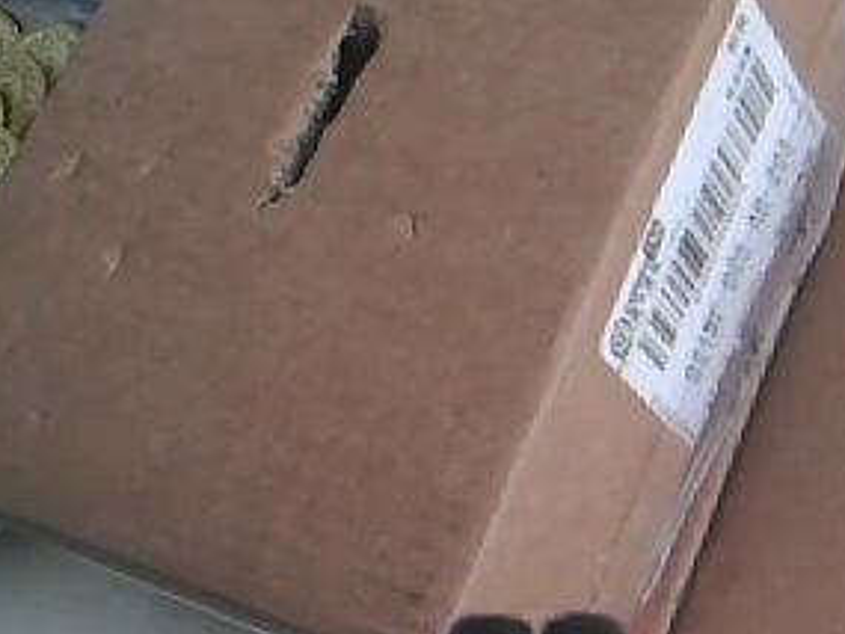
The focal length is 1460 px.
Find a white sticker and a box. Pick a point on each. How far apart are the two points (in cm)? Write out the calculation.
White sticker: at (727, 199), depth ≈ 27.6 cm
Box: at (366, 300), depth ≈ 25.6 cm
Gap across the image ≈ 6.9 cm
Depth gap = 27.6 - 25.6 = 2.0 cm
Total distance = sqrt(gap across the image^2 + depth gap^2) = sqrt(6.9^2 + 2.0^2) = 7.2 cm
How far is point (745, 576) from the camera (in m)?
0.321
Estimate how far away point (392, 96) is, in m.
0.274
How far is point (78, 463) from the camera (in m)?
0.261
